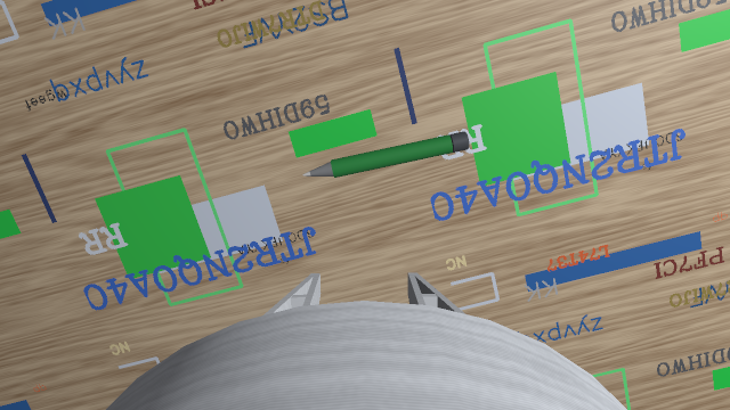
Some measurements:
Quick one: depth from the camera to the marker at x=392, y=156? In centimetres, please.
Roughly 34.3 cm from the viewpoint.

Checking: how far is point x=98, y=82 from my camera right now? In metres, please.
About 0.343 m from the camera.

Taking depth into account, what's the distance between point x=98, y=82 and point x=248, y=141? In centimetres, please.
Just about 12.1 cm.

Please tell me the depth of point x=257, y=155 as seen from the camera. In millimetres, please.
It's about 357 mm away.

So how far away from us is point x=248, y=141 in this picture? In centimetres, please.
Looks like 35.4 cm.

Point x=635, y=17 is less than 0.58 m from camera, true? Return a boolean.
True

